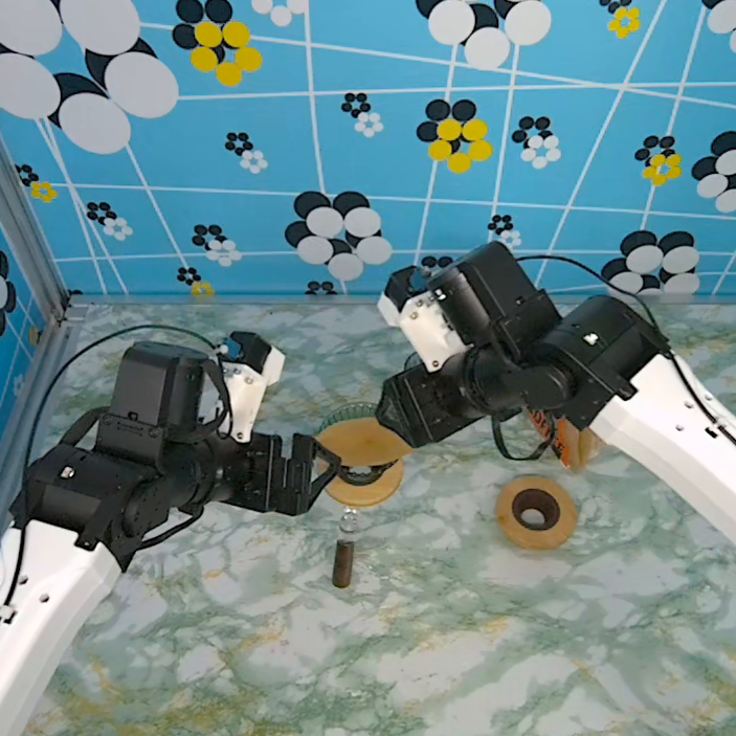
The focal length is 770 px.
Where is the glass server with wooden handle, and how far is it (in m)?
(343, 550), 0.876 m
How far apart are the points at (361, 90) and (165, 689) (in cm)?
76.5
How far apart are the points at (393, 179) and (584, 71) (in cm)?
29.4
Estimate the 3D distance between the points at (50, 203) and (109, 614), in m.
0.597
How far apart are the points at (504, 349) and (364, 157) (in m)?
0.578
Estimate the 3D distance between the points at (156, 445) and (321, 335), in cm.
65.0
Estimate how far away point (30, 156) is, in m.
1.063
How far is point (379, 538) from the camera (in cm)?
96.8
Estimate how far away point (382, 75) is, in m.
0.988
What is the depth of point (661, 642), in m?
0.886
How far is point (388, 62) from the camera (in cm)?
97.4
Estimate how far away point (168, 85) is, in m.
0.992
